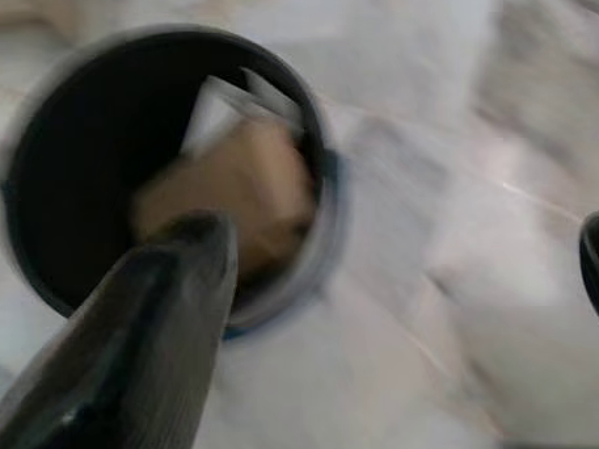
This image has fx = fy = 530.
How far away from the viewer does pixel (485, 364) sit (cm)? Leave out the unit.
69.3
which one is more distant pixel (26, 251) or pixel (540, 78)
pixel (540, 78)
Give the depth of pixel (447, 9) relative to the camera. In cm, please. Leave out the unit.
83.4
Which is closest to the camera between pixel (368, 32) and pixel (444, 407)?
pixel (444, 407)
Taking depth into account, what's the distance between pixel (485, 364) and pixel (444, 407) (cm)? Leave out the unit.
7.9
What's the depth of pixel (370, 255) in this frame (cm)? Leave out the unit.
73.9
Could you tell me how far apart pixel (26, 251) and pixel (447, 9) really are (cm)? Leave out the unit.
70.7
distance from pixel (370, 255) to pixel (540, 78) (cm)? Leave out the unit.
40.6
